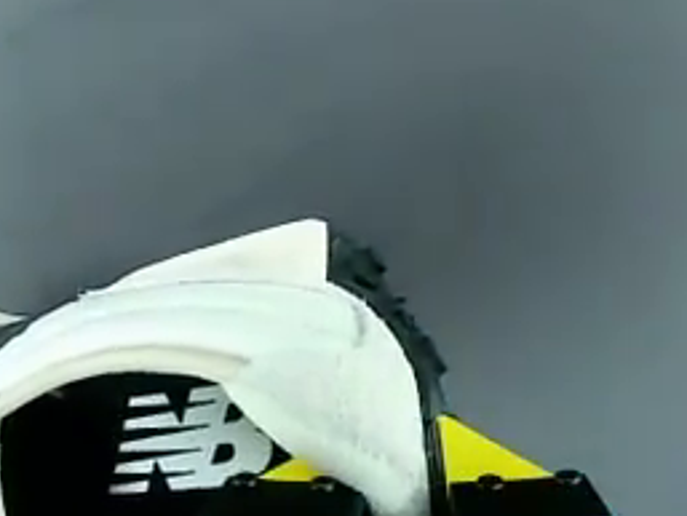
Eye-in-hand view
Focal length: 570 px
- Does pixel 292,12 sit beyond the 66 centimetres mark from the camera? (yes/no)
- No.
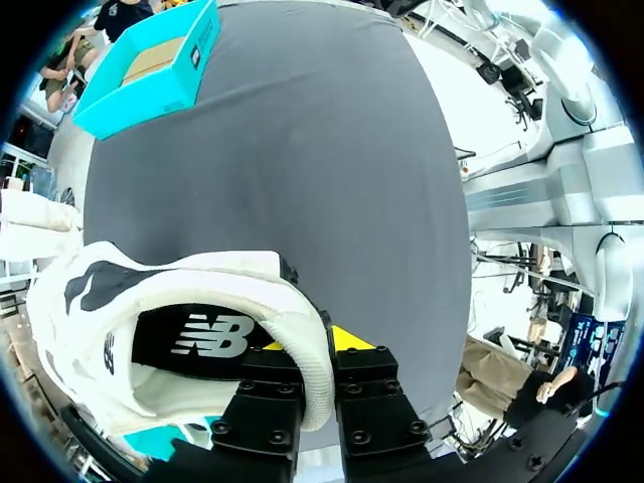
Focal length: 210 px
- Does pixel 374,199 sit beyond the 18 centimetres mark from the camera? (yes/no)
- Yes.
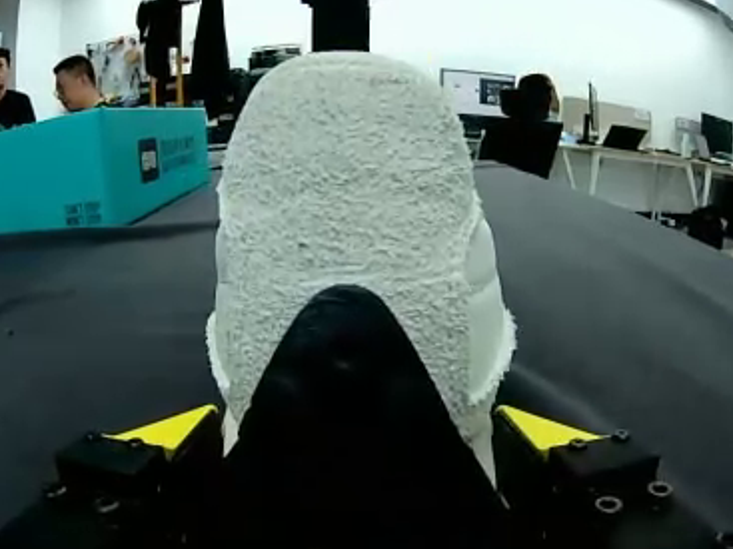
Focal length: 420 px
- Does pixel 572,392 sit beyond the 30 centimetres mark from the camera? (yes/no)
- No.
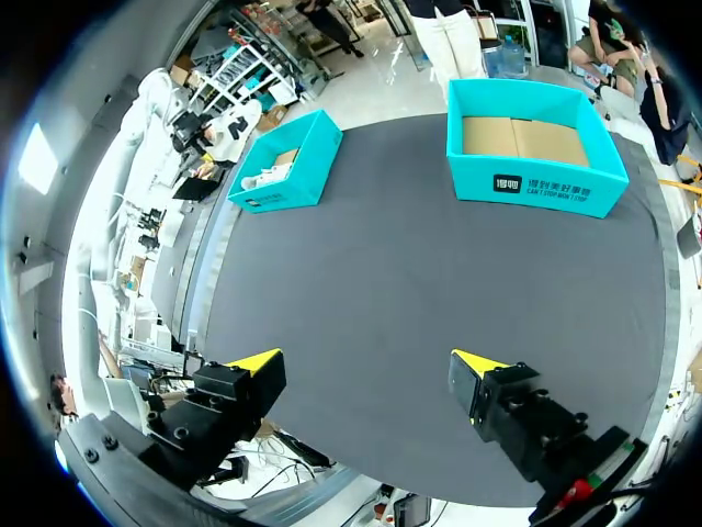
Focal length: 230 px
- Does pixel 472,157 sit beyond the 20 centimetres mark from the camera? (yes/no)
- Yes.
